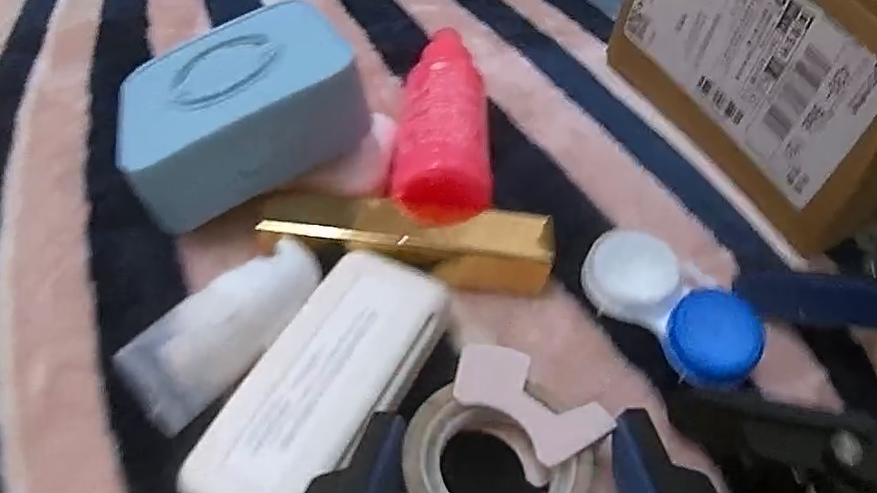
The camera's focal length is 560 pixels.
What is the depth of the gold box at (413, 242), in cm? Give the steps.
Physical span ≈ 8.8 cm
Endpoints: (255, 227), (555, 257)
Span in the image = √((555 − 255)² + (257 − 227)²) = 301 px
Depth = focal length × physical span / span in the image = 560 × 8.8 / 301 = 16.4 cm
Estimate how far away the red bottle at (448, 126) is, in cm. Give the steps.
Physical span ≈ 3.1 cm
Endpoints: (396, 124), (489, 128)
Span in the image = √((489 − 396)² + (128 − 124)²) = 93 px
Depth = focal length × physical span / span in the image = 560 × 3.1 / 93 = 18.7 cm
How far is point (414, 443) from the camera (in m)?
0.119
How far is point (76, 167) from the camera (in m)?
0.160
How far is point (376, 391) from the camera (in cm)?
12.2
